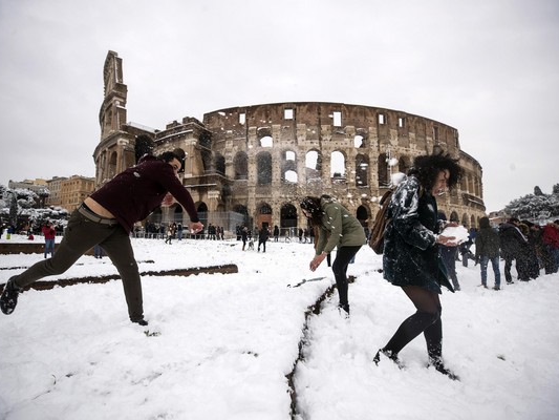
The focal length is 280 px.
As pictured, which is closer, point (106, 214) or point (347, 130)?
point (106, 214)

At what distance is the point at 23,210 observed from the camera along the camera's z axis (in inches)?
1357

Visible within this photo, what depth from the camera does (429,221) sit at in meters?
2.31

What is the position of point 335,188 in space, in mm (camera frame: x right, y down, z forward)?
(4967, -1930, 25307)

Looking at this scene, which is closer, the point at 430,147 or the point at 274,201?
the point at 274,201

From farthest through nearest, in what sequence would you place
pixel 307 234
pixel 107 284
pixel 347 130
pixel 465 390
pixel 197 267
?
pixel 347 130, pixel 307 234, pixel 197 267, pixel 107 284, pixel 465 390

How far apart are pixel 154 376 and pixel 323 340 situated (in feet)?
5.11

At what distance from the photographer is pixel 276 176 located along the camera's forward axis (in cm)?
2512

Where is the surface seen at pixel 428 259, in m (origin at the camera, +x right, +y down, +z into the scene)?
(1.19, 0.40, 2.27)

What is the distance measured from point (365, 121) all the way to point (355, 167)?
184 inches

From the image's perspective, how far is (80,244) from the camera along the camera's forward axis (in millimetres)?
2254

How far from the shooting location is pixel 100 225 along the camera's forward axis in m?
2.26

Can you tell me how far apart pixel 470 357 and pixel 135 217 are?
3277 mm

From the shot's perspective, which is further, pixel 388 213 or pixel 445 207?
pixel 445 207

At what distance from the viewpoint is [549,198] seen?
41170 millimetres

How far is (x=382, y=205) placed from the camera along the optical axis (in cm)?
258

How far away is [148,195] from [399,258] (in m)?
2.19

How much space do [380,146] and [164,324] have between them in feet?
90.4

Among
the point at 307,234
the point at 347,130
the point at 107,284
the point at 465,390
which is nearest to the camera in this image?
the point at 465,390

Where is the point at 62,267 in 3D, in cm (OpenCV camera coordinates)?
(-177, 46, 226)

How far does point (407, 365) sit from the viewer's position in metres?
2.34

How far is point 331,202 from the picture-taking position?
3.67 m

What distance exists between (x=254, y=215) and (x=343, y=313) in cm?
2164
